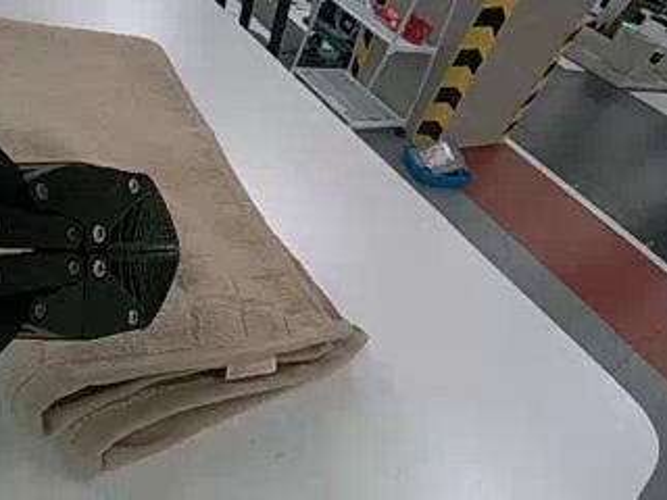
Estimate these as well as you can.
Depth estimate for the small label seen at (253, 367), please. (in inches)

9.4 inches.

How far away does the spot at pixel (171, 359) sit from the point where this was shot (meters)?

0.217 meters.

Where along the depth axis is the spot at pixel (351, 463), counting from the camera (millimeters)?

241 millimeters.

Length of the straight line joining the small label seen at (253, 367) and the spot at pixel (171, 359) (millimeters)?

43 millimeters.

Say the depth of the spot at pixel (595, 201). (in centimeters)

269.0 centimeters.

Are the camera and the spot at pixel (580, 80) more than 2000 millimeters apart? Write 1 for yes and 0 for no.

1

